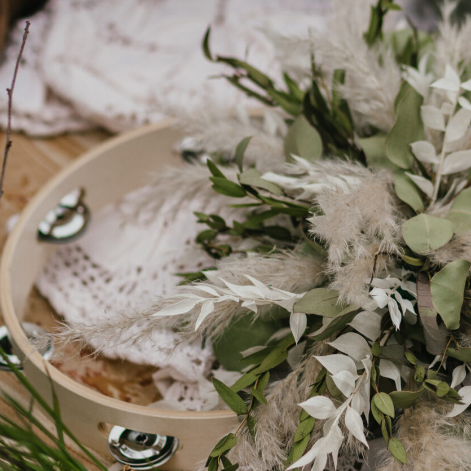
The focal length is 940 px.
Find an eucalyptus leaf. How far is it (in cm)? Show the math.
Position in the image: (405, 130)
Edges: (396, 167), (414, 88)
Size in pixels = sqrt((414 - 396)^2 + (167 - 88)^2) = 81 px
Physical size: about 4.1 cm
Depth = focal length * physical size / size in pixels = 940 * 4.1 / 81 = 47.6 cm
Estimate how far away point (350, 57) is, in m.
0.514
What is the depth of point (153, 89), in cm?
71.1
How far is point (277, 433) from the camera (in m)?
0.467
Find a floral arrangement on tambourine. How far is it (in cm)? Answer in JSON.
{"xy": [443, 255], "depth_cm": 45.8}
